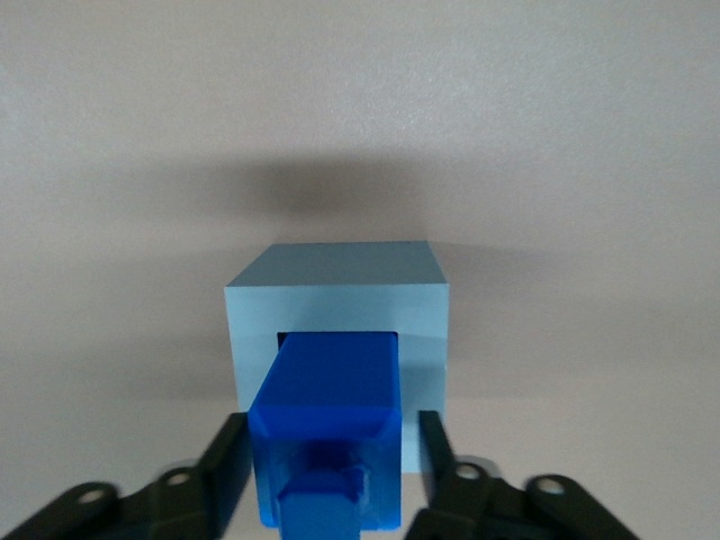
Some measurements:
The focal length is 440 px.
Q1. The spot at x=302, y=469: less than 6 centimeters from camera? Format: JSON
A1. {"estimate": false}

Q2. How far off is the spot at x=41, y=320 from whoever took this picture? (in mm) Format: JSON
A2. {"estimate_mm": 268}

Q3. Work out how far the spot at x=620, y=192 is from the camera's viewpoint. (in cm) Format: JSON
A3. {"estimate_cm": 23.6}

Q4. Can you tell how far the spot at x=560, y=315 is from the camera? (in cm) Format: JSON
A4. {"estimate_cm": 25.6}

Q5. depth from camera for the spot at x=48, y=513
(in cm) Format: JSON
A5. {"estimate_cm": 9.2}

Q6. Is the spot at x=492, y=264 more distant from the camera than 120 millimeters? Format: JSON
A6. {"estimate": true}

